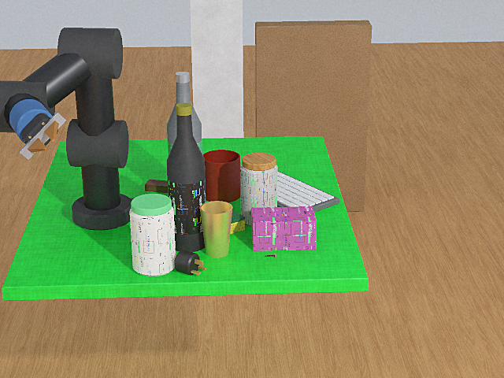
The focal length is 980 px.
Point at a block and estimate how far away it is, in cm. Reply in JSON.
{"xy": [157, 186], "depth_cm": 227.0}
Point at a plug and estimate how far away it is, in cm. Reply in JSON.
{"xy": [188, 263], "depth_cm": 187.7}
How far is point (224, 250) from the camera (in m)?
1.965
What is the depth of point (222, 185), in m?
2.199
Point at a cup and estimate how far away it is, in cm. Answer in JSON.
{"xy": [216, 227], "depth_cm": 193.3}
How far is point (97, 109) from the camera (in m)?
2.006
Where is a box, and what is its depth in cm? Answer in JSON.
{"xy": [283, 228], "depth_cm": 197.6}
